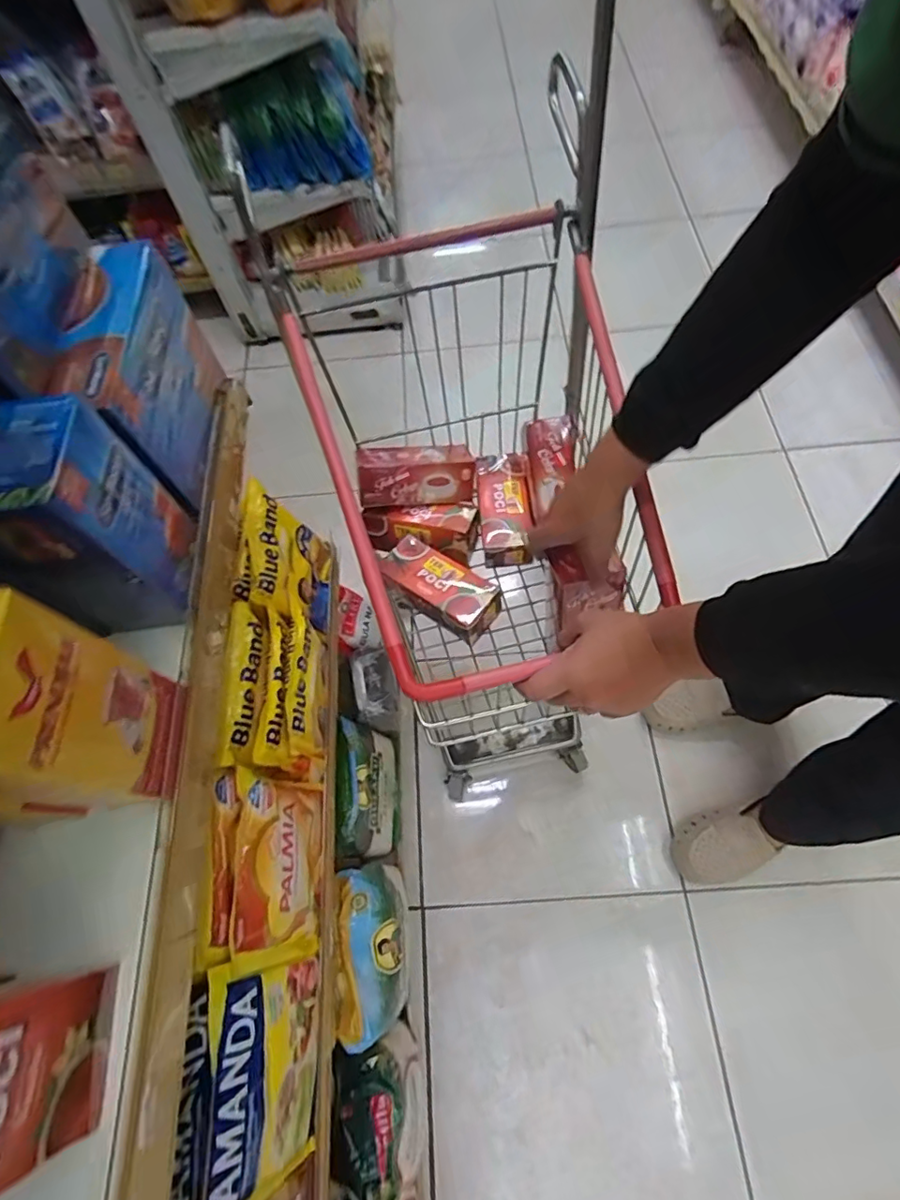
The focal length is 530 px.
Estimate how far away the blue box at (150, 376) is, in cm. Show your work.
Edges: (102, 246), (196, 511)
Physical size ≈ 17.0 cm
Size in pixels = √((196 - 102)² + (511 - 246)²) = 281 px
Depth = focal length · physical size / size in pixels = 530 · 17.0 / 281 = 32.1 cm
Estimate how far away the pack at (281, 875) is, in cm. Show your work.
Edges: (247, 769), (241, 960)
Physical size ≈ 15.8 cm
Size in pixels = √((247 - 241)² + (960 - 769)²) = 191 px
Depth = focal length · physical size / size in pixels = 530 · 15.8 / 191 = 43.8 cm
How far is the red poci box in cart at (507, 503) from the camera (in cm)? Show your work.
Edges: (500, 455), (510, 566)
Physical size ≈ 14.3 cm
Size in pixels = √((510 - 500)² + (566 - 455)²) = 111 px
Depth = focal length · physical size / size in pixels = 530 · 14.3 / 111 = 68.3 cm
